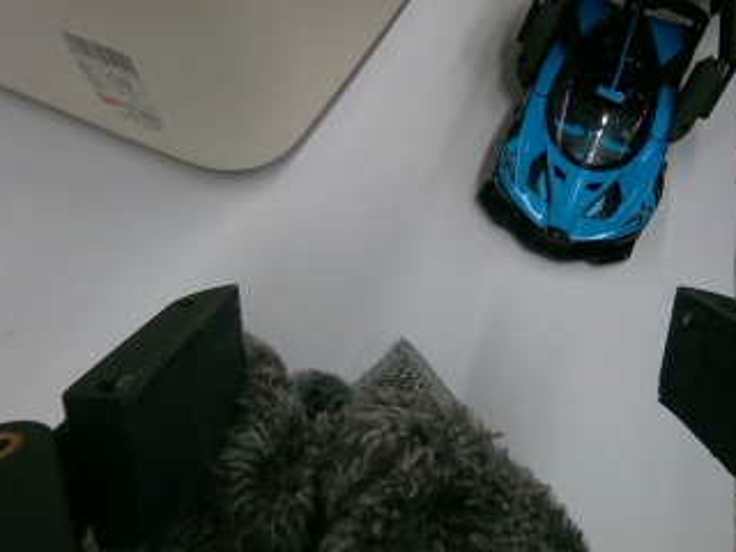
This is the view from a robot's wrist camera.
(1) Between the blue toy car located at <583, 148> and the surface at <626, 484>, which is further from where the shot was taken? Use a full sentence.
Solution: Depth comparison of the surface at <626, 484> and the blue toy car located at <583, 148>: the farther is the blue toy car located at <583, 148>.
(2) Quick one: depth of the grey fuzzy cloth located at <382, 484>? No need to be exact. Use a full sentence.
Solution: The grey fuzzy cloth located at <382, 484> appears at a camera distance of 4in.
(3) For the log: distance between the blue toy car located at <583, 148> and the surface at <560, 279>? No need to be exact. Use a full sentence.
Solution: Going straight from the blue toy car located at <583, 148> to the surface at <560, 279> covers 2in.
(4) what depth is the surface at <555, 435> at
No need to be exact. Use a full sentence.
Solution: The depth of the surface at <555, 435> is 7in.
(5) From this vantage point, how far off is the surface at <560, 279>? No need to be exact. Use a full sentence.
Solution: By my estimate, the surface at <560, 279> is 8in from the camera.
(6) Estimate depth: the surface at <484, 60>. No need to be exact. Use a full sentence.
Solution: Seen from the camera, the surface at <484, 60> lies at a depth of 10in.
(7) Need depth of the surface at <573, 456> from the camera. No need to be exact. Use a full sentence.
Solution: The estimated depth of the surface at <573, 456> from the camera is 7in.
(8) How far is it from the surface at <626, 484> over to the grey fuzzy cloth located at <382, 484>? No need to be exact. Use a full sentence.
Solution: As the crow flies, the surface at <626, 484> to the grey fuzzy cloth located at <382, 484> is 5in.
